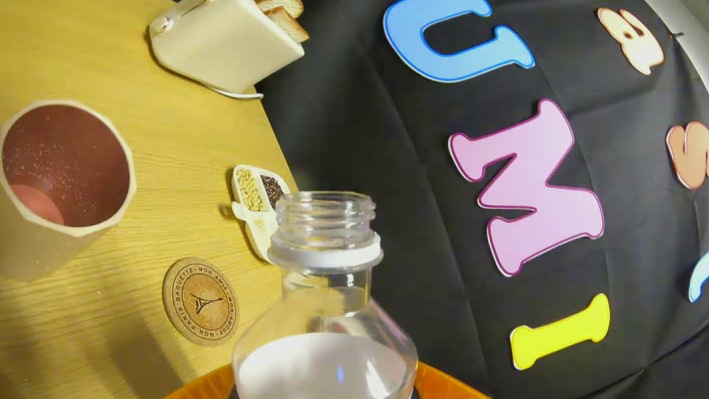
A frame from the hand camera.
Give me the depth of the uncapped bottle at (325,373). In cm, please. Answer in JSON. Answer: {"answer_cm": 8.1}
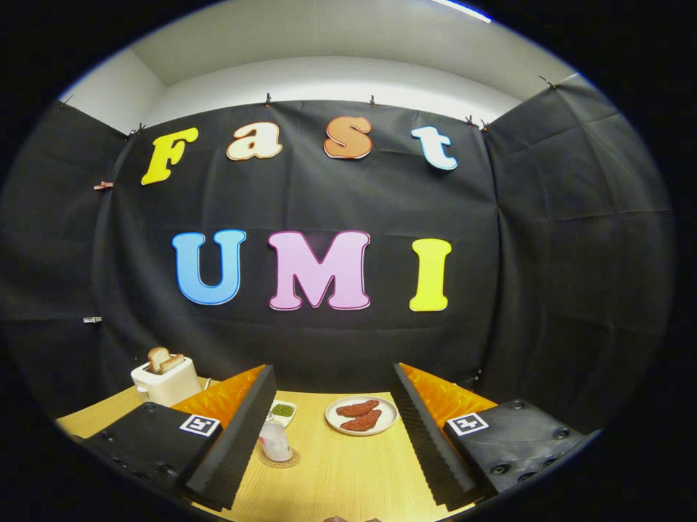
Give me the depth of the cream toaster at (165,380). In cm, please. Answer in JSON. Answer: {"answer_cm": 39.4}
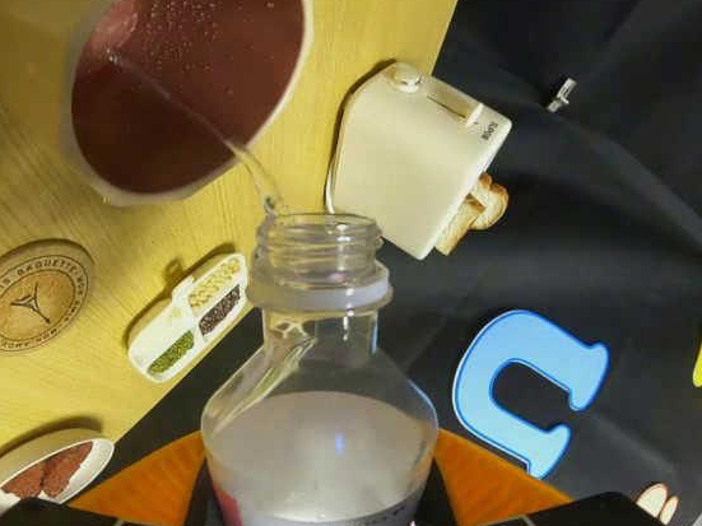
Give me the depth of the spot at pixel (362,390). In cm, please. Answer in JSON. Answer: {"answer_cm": 9.4}
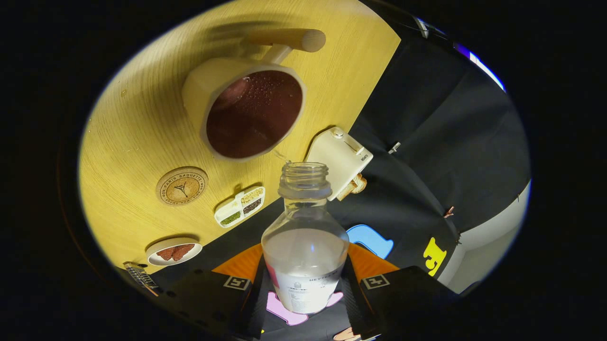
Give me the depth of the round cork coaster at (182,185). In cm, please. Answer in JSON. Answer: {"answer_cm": 17.8}
